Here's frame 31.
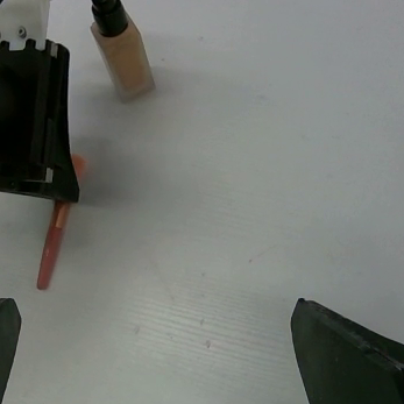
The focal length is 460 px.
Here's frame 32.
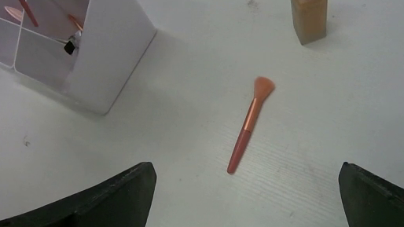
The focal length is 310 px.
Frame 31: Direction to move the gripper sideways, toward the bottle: left.
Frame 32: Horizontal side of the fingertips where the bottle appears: right
